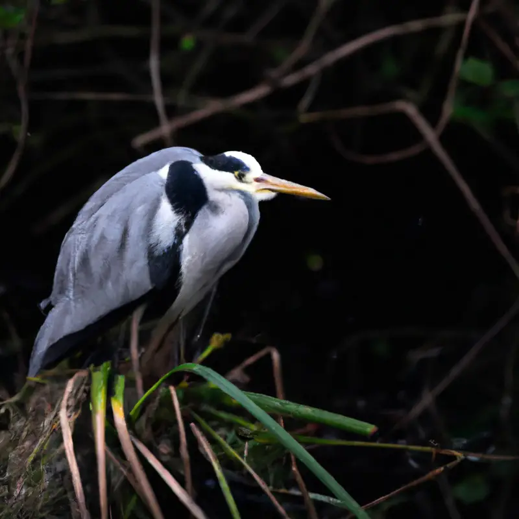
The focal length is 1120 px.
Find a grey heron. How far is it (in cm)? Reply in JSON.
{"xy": [152, 242], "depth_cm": 179.2}
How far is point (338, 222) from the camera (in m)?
2.29
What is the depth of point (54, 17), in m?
2.20
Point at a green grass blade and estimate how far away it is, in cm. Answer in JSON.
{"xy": [286, 409], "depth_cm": 147.8}
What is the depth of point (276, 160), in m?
2.22
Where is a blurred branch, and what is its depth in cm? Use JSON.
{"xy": [300, 72], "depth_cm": 201.3}
